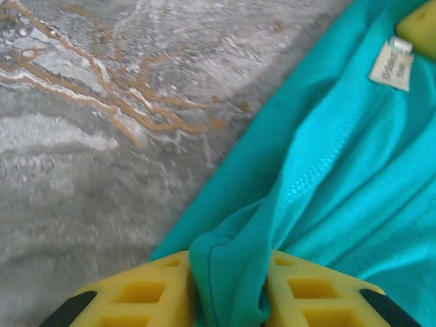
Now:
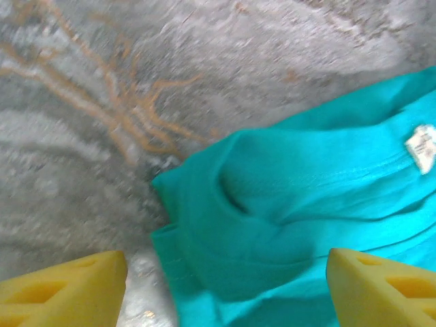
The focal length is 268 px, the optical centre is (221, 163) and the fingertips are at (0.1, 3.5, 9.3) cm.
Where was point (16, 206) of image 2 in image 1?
[36, 211]
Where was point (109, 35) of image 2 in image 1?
[85, 23]
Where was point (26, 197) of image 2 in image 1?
[44, 200]
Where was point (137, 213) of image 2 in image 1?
[161, 195]
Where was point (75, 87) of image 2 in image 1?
[66, 81]
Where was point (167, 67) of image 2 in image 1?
[151, 43]
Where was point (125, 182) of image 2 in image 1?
[139, 166]
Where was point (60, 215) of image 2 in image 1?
[83, 212]
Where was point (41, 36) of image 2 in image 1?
[19, 38]
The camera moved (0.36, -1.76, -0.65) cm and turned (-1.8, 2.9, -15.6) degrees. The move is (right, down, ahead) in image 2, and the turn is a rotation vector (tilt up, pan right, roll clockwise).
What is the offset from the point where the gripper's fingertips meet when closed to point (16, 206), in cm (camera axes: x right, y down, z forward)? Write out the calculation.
In image 1: (36, 211)
Lens distortion: small
With the camera's turn undone = (36, 211) rotated by (1.8, -2.9, 15.6) degrees = (11, 149)
Shift in y = 149 - 206 = -57 px
Pixels from centre = 149 - 163 = -14 px
Depth = (focal length × move down - pixels from centre × move ahead) / shift = (268 × (-1.76) - (-14) × (-0.65)) / (-57) = (-471.68 - 9.1) / (-57) = -480.78 / (-57) = 8.4 cm
Right of the camera ≈ -6.6 cm
Down from the camera ≈ 1.3 cm
Offset = (right, down, depth) - fingertips = (-6.6, 1.3, 8.4) - (0.1, 3.5, 9.3) = (-6.7, -2.2, -0.9) cm
Would closing now pinch that exact spot? no
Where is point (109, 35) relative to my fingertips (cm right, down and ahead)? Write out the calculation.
In image 1: (85, 23)
Lens distortion: small
With the camera's turn undone = (85, 23) rotated by (1.8, -2.9, 15.6) degrees = (111, -26)
Shift in y = -26 - 35 = -61 px
Pixels from centre = -26 - 163 = -189 px
Depth = (focal length × move down - pixels from centre × move ahead) / shift = (268 × (-1.76) - (-189) × (-0.65)) / (-61) = (-471.68 - 122.85) / (-61) = -594.53 / (-61) = 9.7 cm
Right of the camera = (x - centre x) × depth / focal length = (109 - 221) × 9.7 / 268 = -4.1 cm
Down from the camera = (y - centre y) × depth / focal length = (35 - 163) × 9.7 / 268 = -4.6 cm
Offset = (right, down, depth) - fingertips = (-4.1, -4.6, 9.7) - (0.1, 3.5, 9.3) = (-4.2, -8.1, 0.4) cm
Would closing now pinch that exact spot? no
